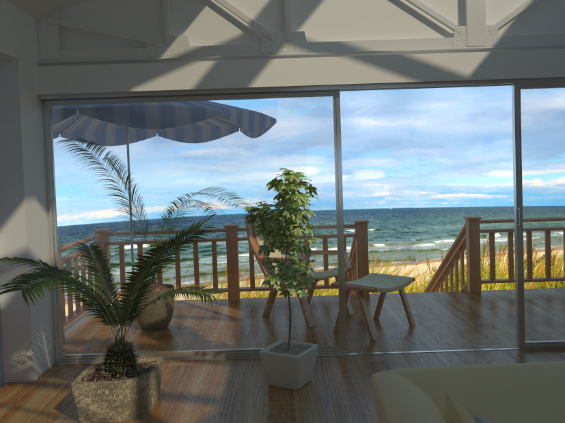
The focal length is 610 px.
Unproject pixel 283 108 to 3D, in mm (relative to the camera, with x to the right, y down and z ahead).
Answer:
(5, -765, 4486)

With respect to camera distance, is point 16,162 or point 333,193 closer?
point 16,162

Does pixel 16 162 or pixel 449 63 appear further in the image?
pixel 449 63

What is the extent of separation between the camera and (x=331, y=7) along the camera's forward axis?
4418 mm

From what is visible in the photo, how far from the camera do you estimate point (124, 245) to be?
4552mm

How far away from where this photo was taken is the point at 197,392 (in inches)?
153

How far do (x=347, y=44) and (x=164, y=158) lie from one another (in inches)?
62.5

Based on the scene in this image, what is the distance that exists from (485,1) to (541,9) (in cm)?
44

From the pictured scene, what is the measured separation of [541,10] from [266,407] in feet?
11.2

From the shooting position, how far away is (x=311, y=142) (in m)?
4.50

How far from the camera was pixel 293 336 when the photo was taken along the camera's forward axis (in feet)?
15.1

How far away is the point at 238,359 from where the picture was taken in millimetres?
4521

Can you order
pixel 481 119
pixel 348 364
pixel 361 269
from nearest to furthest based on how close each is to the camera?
1. pixel 348 364
2. pixel 361 269
3. pixel 481 119

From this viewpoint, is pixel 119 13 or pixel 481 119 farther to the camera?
pixel 481 119

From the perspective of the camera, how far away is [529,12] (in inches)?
174

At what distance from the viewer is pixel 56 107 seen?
448 cm

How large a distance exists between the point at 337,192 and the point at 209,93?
3.93 ft

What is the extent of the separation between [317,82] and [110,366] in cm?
236

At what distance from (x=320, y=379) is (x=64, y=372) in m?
1.84

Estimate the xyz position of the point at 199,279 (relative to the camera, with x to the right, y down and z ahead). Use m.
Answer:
(-0.62, 0.51, 4.57)

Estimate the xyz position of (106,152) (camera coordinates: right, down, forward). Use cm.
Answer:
(-131, -44, 450)

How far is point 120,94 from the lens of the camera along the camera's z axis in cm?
439

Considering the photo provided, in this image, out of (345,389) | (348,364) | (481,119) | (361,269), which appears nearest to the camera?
(345,389)
